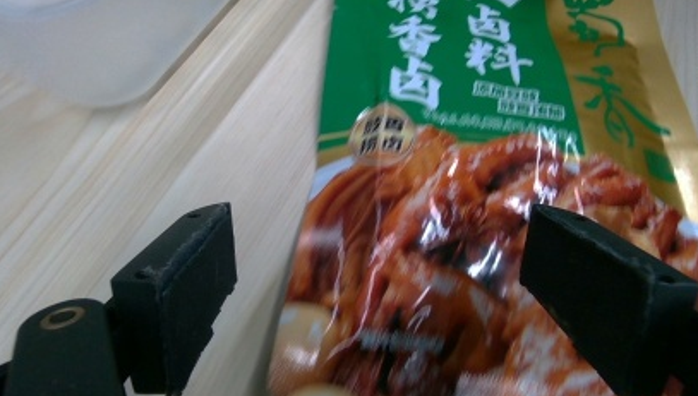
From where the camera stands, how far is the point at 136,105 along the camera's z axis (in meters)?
0.146

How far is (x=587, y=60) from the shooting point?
0.166 meters

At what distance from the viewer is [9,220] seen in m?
0.123

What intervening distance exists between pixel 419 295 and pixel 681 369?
61 mm

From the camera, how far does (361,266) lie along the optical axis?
4.54 inches

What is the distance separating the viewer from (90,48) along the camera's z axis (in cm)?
15.4

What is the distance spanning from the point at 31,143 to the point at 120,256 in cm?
5.8

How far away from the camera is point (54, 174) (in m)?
0.131

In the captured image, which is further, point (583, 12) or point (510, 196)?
point (583, 12)

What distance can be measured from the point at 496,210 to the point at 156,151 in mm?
124

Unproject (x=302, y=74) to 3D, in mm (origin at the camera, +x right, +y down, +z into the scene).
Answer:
(-20, -53, 161)

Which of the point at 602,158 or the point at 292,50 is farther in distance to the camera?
the point at 292,50

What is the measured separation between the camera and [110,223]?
12.6 cm

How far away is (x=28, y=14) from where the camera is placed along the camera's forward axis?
159 millimetres

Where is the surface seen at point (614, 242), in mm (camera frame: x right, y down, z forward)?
(51, 9, 71)

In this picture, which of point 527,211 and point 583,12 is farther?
point 583,12

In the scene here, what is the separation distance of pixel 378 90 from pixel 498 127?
48 mm

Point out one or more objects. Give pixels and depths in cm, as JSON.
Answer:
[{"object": "pouch", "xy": [462, 208], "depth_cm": 12.3}]
